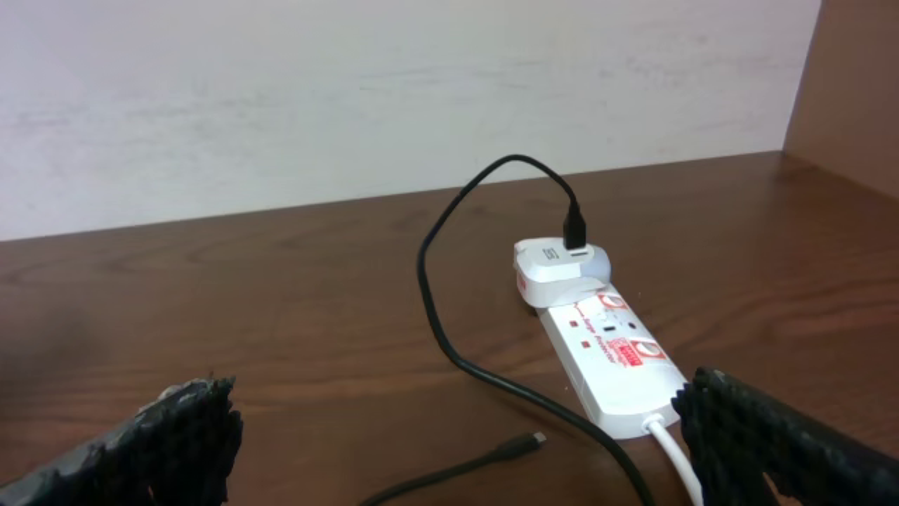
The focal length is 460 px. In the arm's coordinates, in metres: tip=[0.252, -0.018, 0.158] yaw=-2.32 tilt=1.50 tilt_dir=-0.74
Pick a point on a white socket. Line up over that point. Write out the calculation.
White socket: pixel (617, 350)
Where the gripper would land: below the picture
Gap right in the picture ~ 0.102 m
Gap up in the picture ~ 0.169 m
Picture right, in the arm's axes = (cos(yaw), sin(yaw)) = (cos(-2.32), sin(-2.32)) = (-0.681, -0.732)
Picture up, in the arm's axes = (-sin(yaw), cos(yaw)) = (0.732, -0.681)
Move = gap right * picture right + gap up * picture up = 0.102 * (-0.681, -0.732) + 0.169 * (0.732, -0.681) = (0.054, -0.190) m
Target = tip + move = (0.252, -0.018) + (0.054, -0.190) = (0.306, -0.208) m
Length of the move = sqrt(0.054**2 + (-0.190)**2) = 0.198 m
Lined up already (within 0.02 m)? 0.198 >= 0.02, so no
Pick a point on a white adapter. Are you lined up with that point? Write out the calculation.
White adapter: pixel (554, 267)
Where the gripper would land: below the picture
Gap right in the picture ~ 0.070 m
Gap up in the picture ~ 0.229 m
Picture right, in the arm's axes = (cos(yaw), sin(yaw)) = (cos(-2.32), sin(-2.32)) = (-0.681, -0.732)
Picture up, in the arm's axes = (-sin(yaw), cos(yaw)) = (0.732, -0.681)
Move = gap right * picture right + gap up * picture up = 0.070 * (-0.681, -0.732) + 0.229 * (0.732, -0.681) = (0.120, -0.207) m
Target = tip + move = (0.252, -0.018) + (0.120, -0.207) = (0.372, -0.225) m
Length of the move = sqrt(0.120**2 + (-0.207)**2) = 0.239 m
Lined up (within 0.02 m)? 0.239 >= 0.02, so no
